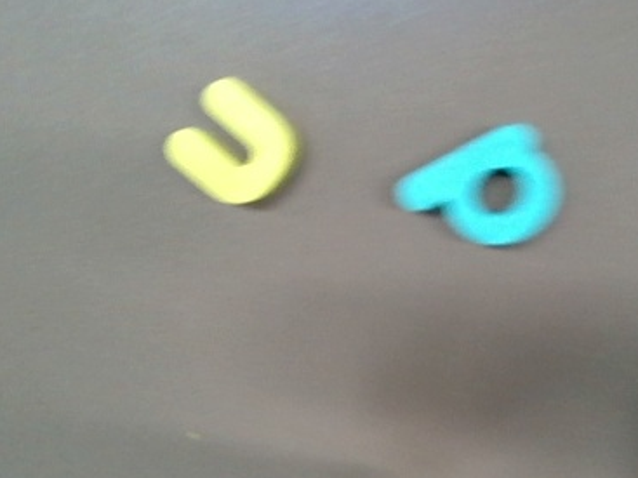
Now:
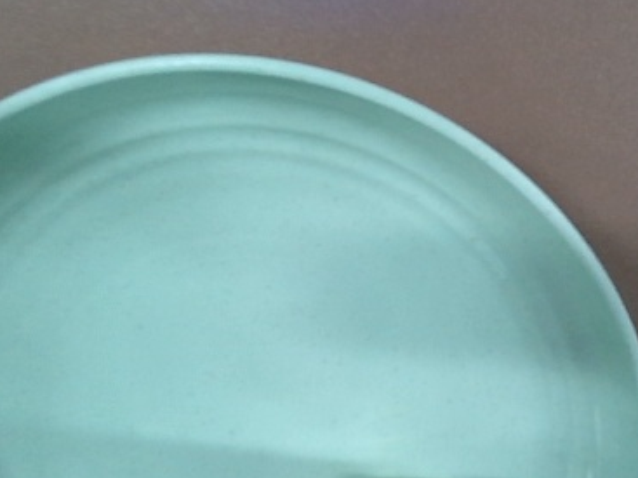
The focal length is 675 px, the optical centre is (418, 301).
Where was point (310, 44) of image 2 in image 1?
out of view
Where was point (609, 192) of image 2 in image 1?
out of view
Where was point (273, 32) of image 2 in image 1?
out of view
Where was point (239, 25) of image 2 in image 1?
out of view
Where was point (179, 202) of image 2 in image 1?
out of view
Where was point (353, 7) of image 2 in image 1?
out of view
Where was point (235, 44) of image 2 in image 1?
out of view
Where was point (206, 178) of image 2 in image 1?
out of view
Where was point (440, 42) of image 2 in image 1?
out of view
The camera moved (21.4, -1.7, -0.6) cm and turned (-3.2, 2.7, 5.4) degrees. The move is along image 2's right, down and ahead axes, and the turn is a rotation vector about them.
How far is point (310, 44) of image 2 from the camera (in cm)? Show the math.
Match in image 1: out of view, so can't triangulate
Estimated depth ≈ 15.4 cm
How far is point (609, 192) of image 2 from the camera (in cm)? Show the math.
Match in image 1: out of view, so can't triangulate
Estimated depth ≈ 16.4 cm
